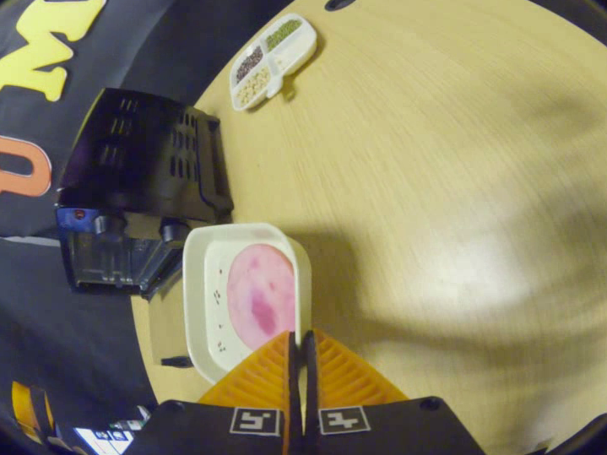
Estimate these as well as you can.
Quick one: depth of point x=257, y=95 (mm)? Answer in JSON. Answer: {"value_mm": 285}
Estimate the distance from the camera to point x=203, y=181. In mm, please. Answer in JSON. Answer: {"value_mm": 292}
Looking at this photo, what's the depth of point x=141, y=149 (mm)? Answer in JSON. Answer: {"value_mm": 254}
Compare the depth of point x=443, y=95 and point x=222, y=56. Which is farther? Answer in JSON. Answer: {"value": "point x=222, y=56"}
What's the z-distance of point x=415, y=354 from the camera (mm)? Answer in JSON. Answer: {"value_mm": 144}
How much distance separates the camera from point x=219, y=321 (mm)? Answer in JSON. Answer: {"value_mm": 208}
How far is point x=222, y=56 to point x=415, y=354 (mm)? Answer in JSON. Answer: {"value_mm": 657}
